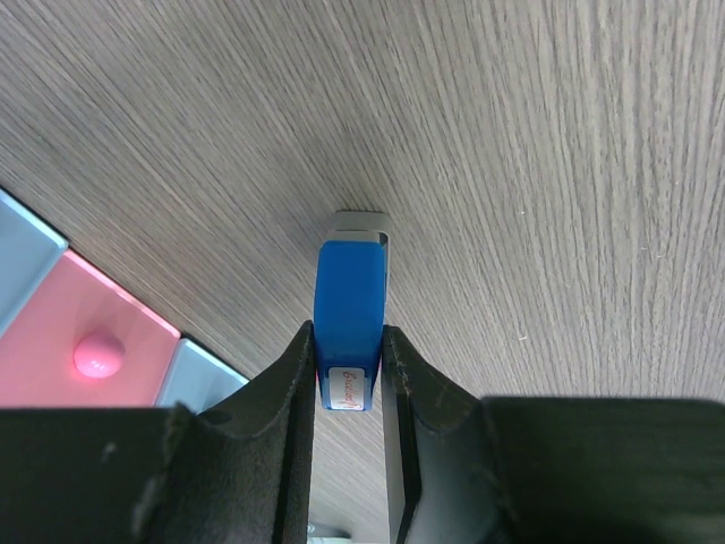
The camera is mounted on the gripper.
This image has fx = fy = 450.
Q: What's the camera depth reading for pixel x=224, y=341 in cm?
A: 24.2 centimeters
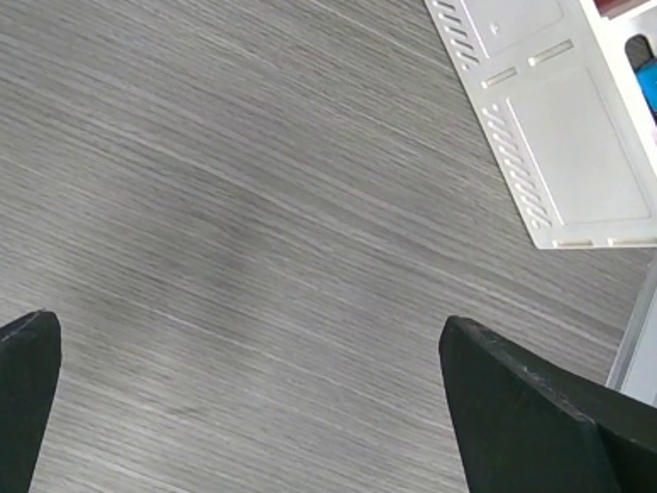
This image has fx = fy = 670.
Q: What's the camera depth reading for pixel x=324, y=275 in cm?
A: 30.1 centimeters
